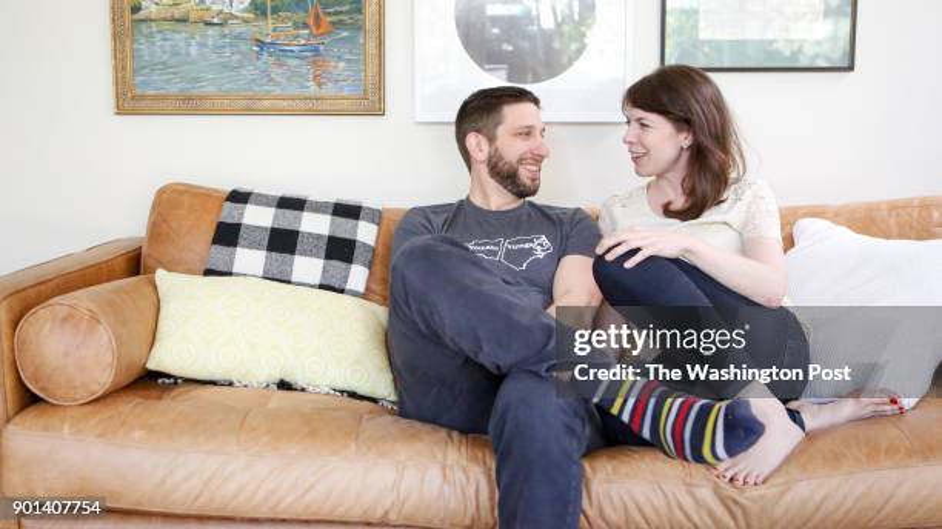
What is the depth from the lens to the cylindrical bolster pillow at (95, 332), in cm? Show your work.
Edges: (13, 340), (154, 340)
Actual size parallel to the image plane ~ 28.0 cm
Apparent size = 154 - 13 = 141 px
Focal length ~ 830 px
Distance from the camera = focal length * actual size / apparent size = 830 * 28.0 / 141 = 164.8 cm
